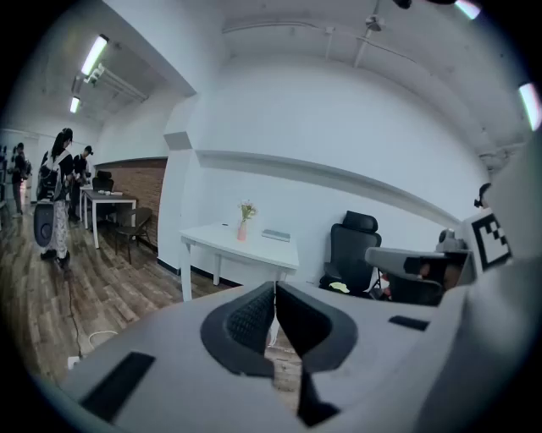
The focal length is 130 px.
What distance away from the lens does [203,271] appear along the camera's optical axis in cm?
143.1

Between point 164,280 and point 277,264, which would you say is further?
point 164,280

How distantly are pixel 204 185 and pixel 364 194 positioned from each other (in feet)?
5.756

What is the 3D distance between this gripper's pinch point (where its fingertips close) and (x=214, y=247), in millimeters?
701

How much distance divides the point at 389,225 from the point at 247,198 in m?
1.588

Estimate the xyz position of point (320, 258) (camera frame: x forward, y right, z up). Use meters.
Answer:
(1.234, 0.499, -0.435)

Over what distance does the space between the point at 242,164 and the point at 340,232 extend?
3.894ft

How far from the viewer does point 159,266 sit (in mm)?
1280

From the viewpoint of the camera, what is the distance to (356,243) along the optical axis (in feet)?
3.444

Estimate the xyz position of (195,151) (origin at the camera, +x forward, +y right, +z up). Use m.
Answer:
(1.209, -0.854, 0.719)

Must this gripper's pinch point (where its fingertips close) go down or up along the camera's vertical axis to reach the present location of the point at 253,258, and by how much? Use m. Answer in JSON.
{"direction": "down", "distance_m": 0.172}

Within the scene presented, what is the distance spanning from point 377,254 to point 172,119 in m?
1.938

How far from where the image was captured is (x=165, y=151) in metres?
1.345

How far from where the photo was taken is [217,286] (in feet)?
4.366

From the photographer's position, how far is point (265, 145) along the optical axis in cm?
109.2

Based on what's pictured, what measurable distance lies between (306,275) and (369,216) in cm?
88.4

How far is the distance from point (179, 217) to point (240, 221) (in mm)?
701

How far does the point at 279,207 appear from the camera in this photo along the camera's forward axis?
1.264 metres

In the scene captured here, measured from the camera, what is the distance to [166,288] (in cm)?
100.0

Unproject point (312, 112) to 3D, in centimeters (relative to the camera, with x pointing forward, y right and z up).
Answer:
(101.2, 39.8, 102.0)

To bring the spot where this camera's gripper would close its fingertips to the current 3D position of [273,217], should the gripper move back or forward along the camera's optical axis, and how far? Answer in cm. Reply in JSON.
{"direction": "forward", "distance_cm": 116.7}

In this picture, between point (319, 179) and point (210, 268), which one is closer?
point (319, 179)

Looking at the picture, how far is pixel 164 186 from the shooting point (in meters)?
1.245

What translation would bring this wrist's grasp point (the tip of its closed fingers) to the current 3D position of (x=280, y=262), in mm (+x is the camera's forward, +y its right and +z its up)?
(536, 38, -191)

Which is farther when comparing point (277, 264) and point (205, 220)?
point (205, 220)
